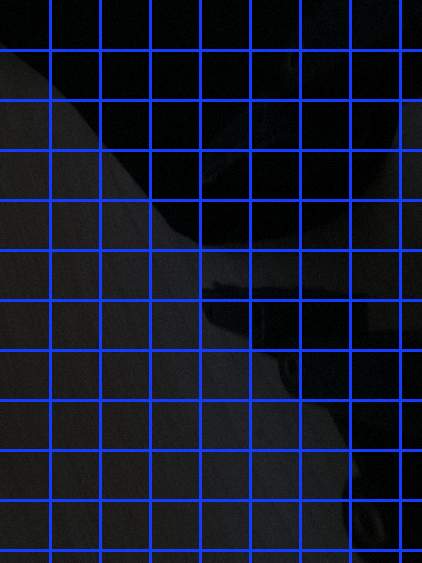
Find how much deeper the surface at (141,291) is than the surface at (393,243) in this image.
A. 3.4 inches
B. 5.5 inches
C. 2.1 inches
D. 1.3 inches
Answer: D
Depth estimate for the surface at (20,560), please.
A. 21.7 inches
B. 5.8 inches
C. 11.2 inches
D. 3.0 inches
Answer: B
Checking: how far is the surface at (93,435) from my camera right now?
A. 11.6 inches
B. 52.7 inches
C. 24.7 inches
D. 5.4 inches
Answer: D
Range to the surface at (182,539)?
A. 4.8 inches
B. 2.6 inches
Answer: A
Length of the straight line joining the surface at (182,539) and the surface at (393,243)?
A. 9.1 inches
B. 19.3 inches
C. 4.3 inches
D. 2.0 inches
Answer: C
